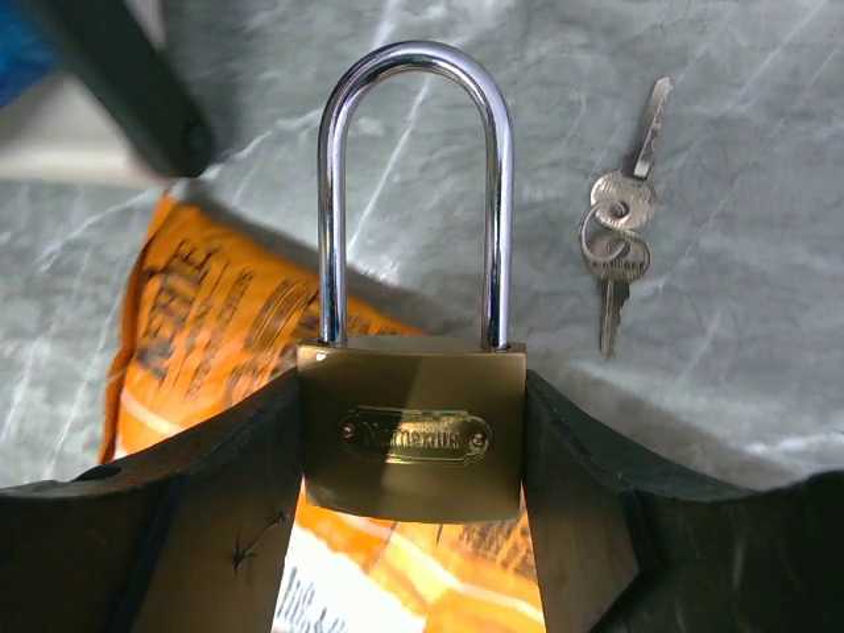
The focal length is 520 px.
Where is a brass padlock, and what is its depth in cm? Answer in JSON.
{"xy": [414, 425], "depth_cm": 12.4}
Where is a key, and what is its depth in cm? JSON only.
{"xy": [631, 190], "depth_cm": 16.2}
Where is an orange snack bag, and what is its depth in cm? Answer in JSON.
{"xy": [218, 313], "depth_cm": 18.2}
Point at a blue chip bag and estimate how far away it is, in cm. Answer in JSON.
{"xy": [28, 60], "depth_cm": 14.5}
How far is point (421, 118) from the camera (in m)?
0.169
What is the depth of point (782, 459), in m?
0.182
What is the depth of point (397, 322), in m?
0.186
